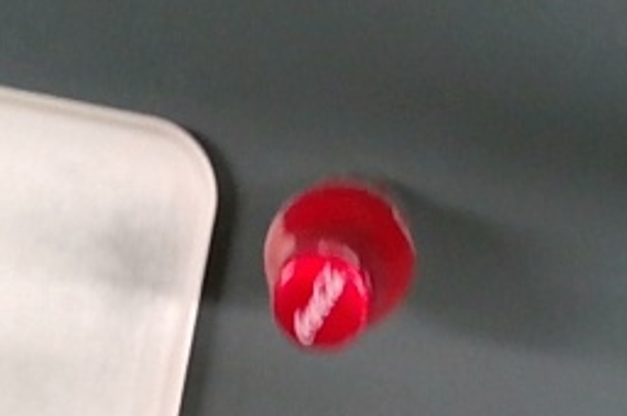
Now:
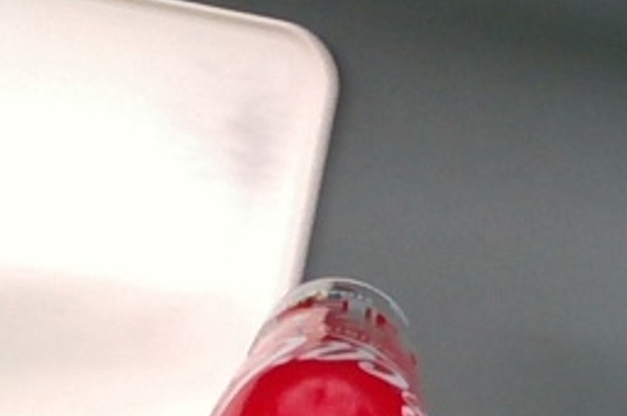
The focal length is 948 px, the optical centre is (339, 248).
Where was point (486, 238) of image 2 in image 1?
[413, 379]
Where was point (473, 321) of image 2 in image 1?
out of view
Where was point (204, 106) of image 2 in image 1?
[69, 218]
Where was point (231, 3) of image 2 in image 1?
[99, 95]
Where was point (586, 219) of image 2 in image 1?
[538, 356]
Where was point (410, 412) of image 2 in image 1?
moved
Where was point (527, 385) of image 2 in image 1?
out of view
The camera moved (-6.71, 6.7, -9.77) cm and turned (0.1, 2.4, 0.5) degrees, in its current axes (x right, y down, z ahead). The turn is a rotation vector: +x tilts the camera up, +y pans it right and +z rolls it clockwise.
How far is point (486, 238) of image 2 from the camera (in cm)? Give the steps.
In image 1: (413, 379)
Lens distortion: small
Corrected for the turn = (413, 379) rotated by (-0.1, -2.4, -0.5) degrees = (374, 380)
Parallax in y = 380 - 238 = 142 px
Pixels from centre = 380 - 248 = 132 px
Depth = (focal length * move down - pixels from centre * move ahead) / parallax = (948 * 6.7 - 132 * (-9.77)) / 142 = (6351.6 - (-1289.64)) / 142 = 7641.24 / 142 = 53.8 cm
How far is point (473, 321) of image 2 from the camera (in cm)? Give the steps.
In image 1: out of view, so can't triangulate
Depth ~ 54.2 cm
